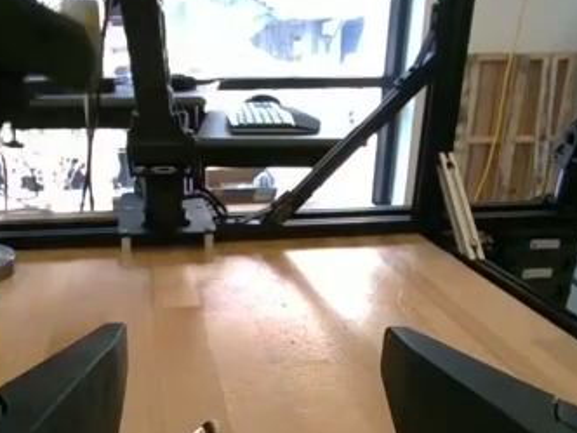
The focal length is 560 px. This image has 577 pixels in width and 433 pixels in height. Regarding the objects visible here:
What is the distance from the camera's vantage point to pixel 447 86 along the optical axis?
78.0cm

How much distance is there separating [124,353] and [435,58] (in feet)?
2.431

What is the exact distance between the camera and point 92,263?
2.142 feet

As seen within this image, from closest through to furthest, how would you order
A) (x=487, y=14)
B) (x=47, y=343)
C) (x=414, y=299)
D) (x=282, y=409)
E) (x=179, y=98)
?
(x=282, y=409)
(x=47, y=343)
(x=414, y=299)
(x=179, y=98)
(x=487, y=14)

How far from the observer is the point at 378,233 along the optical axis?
809 mm

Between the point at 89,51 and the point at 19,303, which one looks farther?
the point at 19,303

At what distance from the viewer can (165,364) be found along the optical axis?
44.8cm

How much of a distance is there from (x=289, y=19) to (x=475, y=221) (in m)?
2.909

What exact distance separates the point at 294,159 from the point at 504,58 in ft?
9.235

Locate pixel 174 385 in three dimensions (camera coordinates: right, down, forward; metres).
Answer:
(-0.088, 0.131, 0.421)

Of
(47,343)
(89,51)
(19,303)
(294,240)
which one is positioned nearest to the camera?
(89,51)

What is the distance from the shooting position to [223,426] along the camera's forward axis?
37.7 centimetres

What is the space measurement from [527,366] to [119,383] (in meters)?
0.465

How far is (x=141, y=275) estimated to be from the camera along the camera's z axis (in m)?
0.626

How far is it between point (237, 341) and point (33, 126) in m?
0.829

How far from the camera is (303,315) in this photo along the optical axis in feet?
1.825

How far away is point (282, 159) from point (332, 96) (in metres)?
2.607

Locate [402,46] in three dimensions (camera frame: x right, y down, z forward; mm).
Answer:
(668, -1025, 3611)

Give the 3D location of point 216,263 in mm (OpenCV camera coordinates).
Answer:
(-88, 57, 675)

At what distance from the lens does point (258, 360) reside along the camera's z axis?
0.466 m

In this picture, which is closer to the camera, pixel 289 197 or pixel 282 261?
pixel 282 261

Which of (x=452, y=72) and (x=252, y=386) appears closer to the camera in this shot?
(x=252, y=386)

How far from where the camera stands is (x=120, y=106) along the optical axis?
1.103 meters
